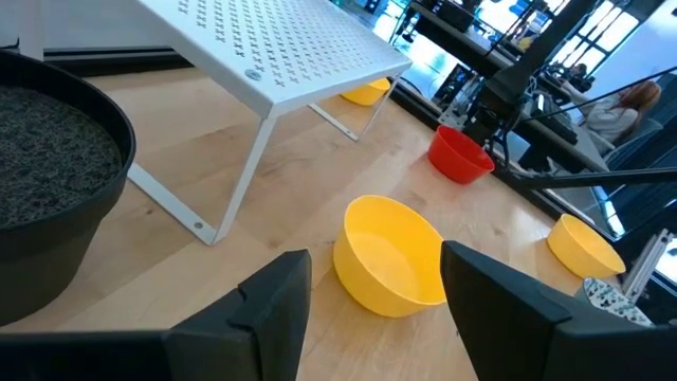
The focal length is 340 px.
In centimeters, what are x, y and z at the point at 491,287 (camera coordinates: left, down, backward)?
(-3.4, 2.1, -7.6)

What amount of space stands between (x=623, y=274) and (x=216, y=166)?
0.723 m

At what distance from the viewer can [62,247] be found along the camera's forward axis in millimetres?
157

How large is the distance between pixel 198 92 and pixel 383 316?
332 mm

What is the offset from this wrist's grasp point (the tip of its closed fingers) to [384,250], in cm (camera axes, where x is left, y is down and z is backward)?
(-3.5, 3.9, -24.8)

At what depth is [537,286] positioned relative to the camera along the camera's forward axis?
0.239 ft

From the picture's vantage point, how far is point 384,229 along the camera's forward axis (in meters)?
0.363

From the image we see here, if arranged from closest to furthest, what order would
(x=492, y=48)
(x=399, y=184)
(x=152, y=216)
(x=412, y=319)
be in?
(x=152, y=216), (x=412, y=319), (x=399, y=184), (x=492, y=48)

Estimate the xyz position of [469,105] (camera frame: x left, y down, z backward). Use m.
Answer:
(-0.309, -0.215, -0.825)

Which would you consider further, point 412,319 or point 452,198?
point 452,198

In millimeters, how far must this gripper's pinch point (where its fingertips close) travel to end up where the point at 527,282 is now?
46

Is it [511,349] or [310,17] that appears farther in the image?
[310,17]

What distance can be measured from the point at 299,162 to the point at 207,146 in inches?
4.17

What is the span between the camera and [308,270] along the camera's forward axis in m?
0.098

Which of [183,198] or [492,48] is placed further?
[492,48]

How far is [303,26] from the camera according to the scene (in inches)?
12.67

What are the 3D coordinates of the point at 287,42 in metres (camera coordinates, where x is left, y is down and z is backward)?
(0.043, -0.120, -0.271)

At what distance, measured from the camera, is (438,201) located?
0.509m

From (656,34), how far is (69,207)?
198.82 inches

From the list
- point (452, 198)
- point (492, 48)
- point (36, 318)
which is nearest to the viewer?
point (36, 318)

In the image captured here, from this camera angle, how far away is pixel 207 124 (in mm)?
378

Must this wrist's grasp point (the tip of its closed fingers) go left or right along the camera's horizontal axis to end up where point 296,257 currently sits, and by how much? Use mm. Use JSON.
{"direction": "left", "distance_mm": 22}

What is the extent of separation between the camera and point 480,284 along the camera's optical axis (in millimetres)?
81

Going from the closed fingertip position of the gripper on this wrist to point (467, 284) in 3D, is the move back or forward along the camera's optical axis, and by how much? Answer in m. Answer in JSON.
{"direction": "back", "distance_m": 0.022}

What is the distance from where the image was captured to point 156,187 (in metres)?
0.283

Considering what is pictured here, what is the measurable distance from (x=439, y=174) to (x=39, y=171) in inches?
20.67

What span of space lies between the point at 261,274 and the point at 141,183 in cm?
24.5
